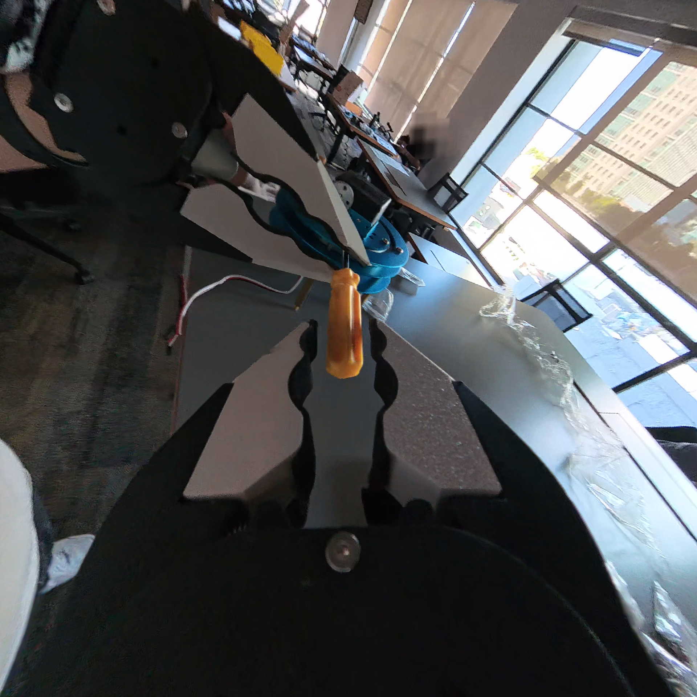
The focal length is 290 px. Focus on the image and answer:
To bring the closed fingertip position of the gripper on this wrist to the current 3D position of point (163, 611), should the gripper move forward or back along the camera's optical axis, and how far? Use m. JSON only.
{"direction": "back", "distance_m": 0.110}

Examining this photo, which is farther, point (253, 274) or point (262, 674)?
point (253, 274)

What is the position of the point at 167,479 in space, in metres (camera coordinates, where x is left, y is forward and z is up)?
(0.041, 0.066, -0.029)

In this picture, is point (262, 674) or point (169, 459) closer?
point (262, 674)

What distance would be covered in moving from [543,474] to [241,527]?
69 mm

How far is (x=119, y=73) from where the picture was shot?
119mm

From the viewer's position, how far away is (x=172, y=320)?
4.987 feet

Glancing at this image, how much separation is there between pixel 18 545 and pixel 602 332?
4.003m

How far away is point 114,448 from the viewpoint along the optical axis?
1079mm

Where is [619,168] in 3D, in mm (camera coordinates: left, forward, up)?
(-2808, 3026, 1865)

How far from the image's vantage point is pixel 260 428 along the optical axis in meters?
0.078

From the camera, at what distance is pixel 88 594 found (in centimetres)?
4.9

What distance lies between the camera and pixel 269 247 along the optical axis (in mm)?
162

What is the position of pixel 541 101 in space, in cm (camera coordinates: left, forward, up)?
(-252.3, 381.7, 322.0)

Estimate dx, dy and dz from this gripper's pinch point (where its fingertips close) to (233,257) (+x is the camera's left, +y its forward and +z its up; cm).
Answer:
(6.2, 0.8, 3.7)

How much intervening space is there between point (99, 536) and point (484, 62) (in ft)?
20.359

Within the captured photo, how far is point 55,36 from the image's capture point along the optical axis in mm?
110

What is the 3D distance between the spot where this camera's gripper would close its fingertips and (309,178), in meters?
0.078

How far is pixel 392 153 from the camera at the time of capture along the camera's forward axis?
11.682ft

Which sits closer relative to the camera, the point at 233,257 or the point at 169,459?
the point at 169,459

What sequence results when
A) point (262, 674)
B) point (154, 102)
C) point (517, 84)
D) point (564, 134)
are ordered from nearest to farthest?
point (262, 674)
point (154, 102)
point (564, 134)
point (517, 84)

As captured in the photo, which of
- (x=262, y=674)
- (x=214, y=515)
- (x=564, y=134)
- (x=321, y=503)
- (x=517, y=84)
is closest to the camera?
(x=262, y=674)

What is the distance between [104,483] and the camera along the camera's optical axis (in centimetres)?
100.7

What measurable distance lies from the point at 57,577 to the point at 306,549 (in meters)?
0.992

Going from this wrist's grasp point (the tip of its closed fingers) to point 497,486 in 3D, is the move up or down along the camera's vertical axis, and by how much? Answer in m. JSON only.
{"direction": "down", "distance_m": 0.044}

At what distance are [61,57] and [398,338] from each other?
0.564 feet

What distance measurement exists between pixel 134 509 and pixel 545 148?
515.1 centimetres
